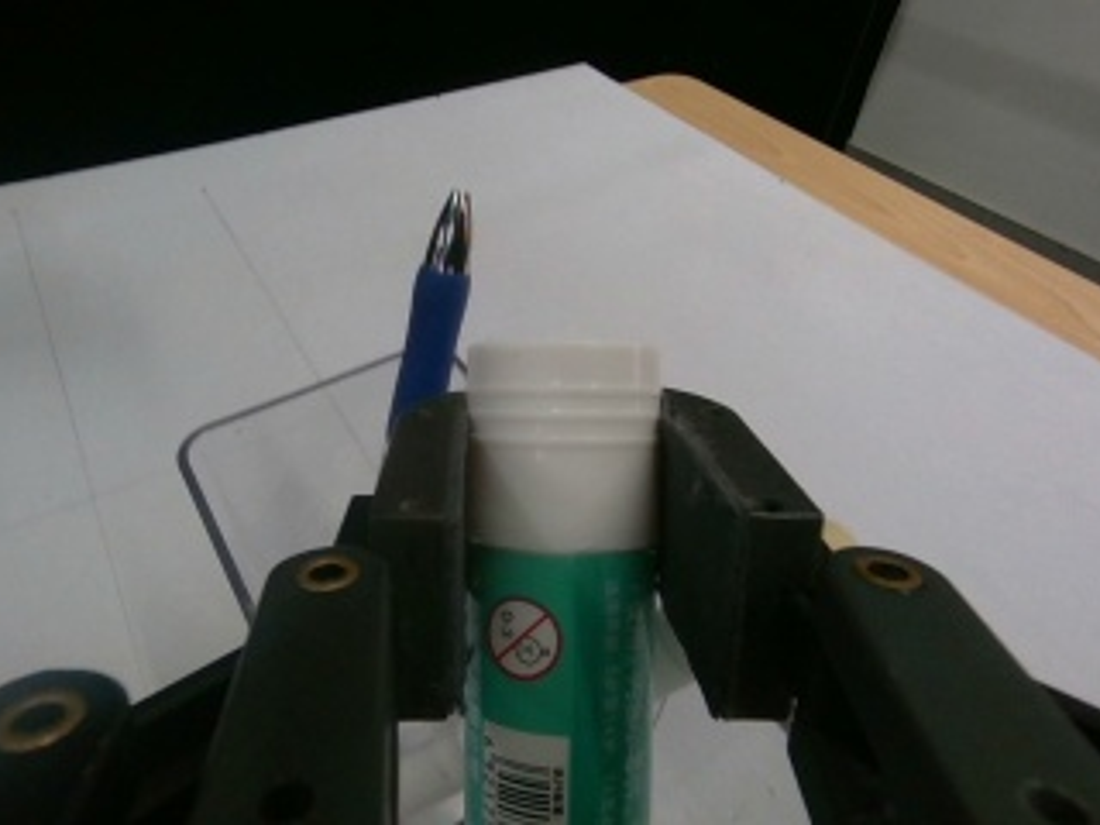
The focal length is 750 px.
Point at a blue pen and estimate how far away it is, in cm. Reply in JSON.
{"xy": [441, 283], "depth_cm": 15.4}
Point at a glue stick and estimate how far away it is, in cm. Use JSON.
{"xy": [562, 400], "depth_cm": 9.1}
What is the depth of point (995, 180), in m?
1.461
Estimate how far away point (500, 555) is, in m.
0.089
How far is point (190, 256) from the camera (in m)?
0.367
